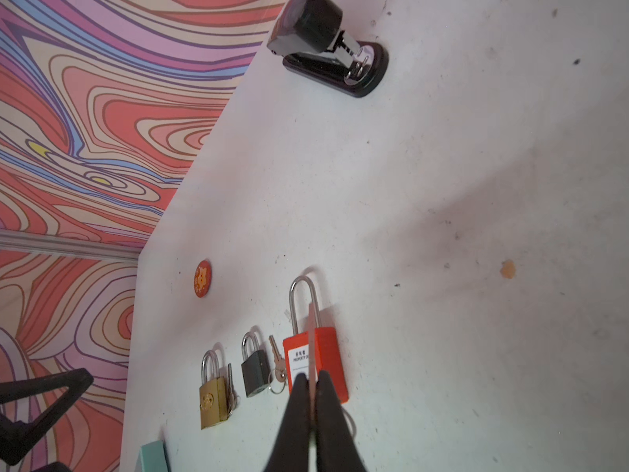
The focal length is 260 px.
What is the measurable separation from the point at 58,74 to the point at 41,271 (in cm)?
51.2

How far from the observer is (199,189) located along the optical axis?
46.9cm

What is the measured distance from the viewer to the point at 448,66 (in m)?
0.163

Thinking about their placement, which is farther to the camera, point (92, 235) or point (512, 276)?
point (92, 235)

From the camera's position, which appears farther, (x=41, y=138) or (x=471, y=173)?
(x=41, y=138)

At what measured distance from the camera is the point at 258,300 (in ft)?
0.893

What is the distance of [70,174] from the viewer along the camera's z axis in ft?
1.778

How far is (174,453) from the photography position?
1.183 feet

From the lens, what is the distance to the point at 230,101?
42.7 centimetres

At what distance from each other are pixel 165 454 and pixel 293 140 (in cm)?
45.3

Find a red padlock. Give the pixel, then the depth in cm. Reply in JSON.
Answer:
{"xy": [328, 351], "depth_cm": 17.9}

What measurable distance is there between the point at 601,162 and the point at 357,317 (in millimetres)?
138

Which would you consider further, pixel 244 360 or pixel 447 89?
pixel 244 360

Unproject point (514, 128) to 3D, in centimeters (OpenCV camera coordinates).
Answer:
(9.9, -4.9, 13.2)

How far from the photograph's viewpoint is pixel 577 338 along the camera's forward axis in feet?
0.346

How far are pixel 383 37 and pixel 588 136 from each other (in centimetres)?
15.2

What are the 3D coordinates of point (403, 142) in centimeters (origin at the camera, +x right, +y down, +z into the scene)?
(5.9, -5.8, 17.7)

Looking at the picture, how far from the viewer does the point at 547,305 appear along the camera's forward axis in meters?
0.113
